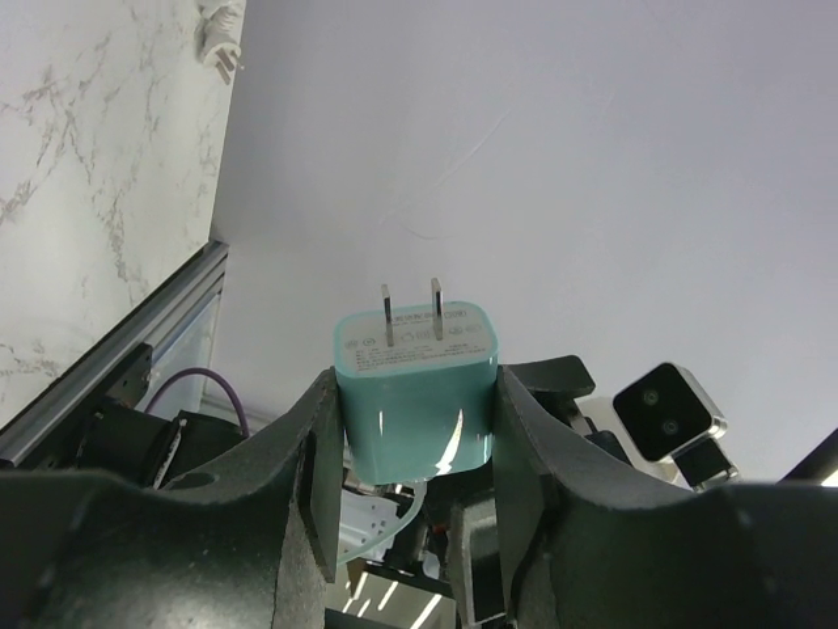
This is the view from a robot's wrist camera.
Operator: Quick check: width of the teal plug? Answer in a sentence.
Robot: I'd estimate 39 millimeters.
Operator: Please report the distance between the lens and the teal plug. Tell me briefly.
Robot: Estimated at 123 millimeters.
